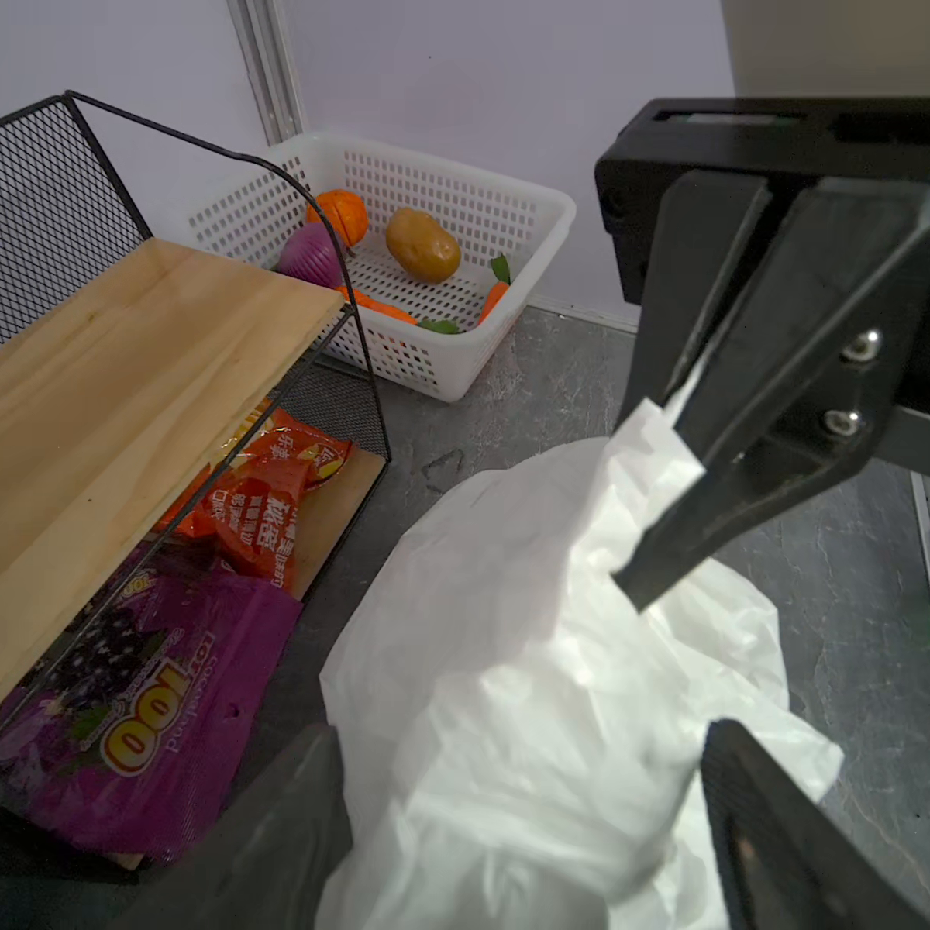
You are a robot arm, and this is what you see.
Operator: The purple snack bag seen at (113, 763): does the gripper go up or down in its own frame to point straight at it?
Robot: It's down.
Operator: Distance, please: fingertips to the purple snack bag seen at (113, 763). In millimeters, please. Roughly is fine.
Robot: Around 269 mm to the purple snack bag.
